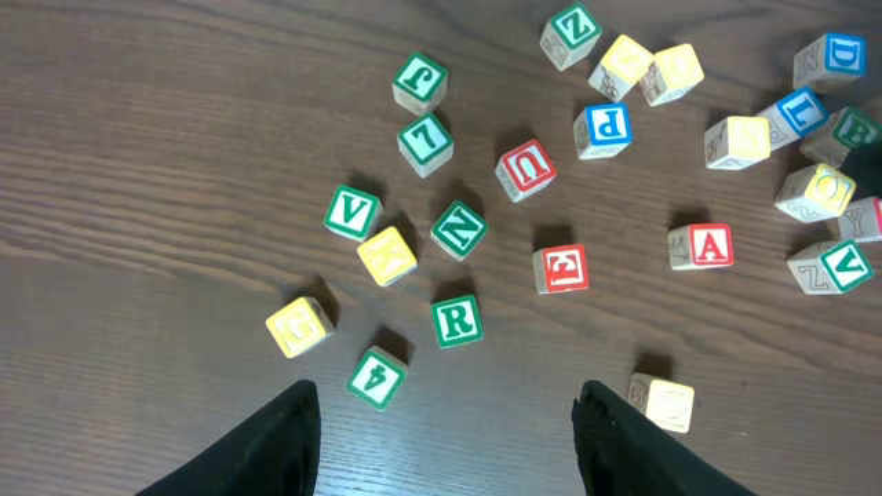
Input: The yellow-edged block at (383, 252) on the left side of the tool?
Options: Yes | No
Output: Yes
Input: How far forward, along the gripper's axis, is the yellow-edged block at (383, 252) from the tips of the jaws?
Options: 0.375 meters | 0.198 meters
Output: 0.198 meters
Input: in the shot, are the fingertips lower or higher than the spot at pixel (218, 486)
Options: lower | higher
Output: higher
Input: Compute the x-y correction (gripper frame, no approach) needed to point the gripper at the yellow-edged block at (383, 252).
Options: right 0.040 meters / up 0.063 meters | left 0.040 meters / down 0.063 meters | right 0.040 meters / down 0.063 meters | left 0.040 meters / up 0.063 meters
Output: left 0.040 meters / down 0.063 meters
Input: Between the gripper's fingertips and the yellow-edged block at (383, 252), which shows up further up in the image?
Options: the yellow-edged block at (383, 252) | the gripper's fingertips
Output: the yellow-edged block at (383, 252)
